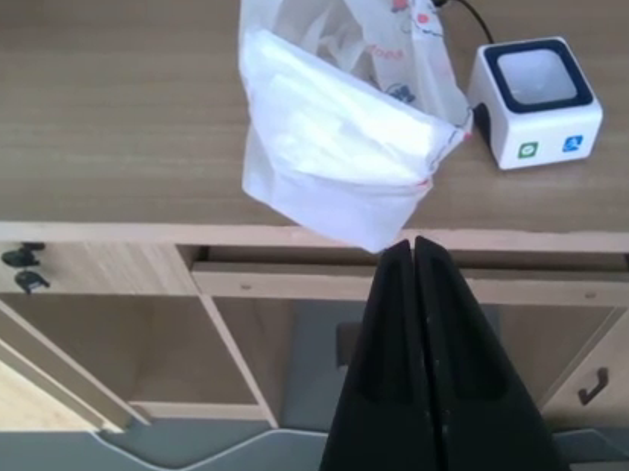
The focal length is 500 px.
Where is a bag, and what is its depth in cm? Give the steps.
Location: (357, 102)
Edge pixels: (251, 123), (470, 123)
Apparent size = 470 - 251 = 219 px
True size ≈ 17.0 cm
Distance from the camera = focal length × true size / apparent size = 500 × 17.0 / 219 = 38.8 cm
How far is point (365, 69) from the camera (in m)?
0.52
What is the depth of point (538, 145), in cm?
47.3
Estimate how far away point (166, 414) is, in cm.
104.3
